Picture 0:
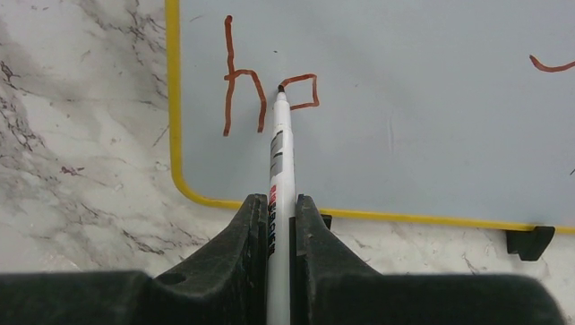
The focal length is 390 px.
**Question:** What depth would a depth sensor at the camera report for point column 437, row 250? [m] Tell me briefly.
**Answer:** About 0.281 meters from the camera.

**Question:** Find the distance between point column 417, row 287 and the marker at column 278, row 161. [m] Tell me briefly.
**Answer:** Roughly 0.123 meters in a straight line.

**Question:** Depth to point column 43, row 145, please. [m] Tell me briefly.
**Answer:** Estimated at 0.265 meters.

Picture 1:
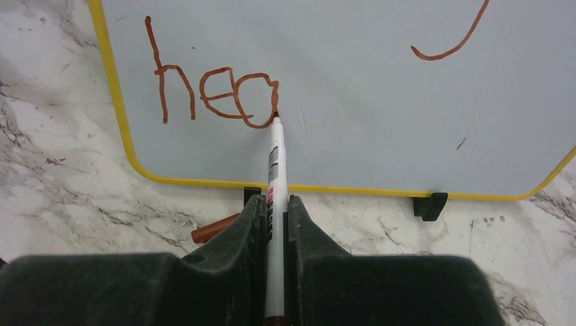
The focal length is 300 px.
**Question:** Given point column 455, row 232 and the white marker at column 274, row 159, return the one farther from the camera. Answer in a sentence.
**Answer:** Point column 455, row 232 sits farther back.

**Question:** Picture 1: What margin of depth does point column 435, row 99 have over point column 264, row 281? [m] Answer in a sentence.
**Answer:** It's 0.095 meters deeper.

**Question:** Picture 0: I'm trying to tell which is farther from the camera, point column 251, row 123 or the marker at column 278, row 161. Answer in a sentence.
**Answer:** Point column 251, row 123, it's more distant.

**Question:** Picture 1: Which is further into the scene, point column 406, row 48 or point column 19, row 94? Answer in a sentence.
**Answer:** I'd go with point column 19, row 94.

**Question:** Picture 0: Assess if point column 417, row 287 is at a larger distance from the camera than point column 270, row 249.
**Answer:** Nope

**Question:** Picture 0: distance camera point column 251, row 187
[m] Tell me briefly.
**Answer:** Approximately 0.238 meters.

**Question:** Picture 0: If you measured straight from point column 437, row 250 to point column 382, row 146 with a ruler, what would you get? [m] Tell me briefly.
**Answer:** approx 0.110 meters

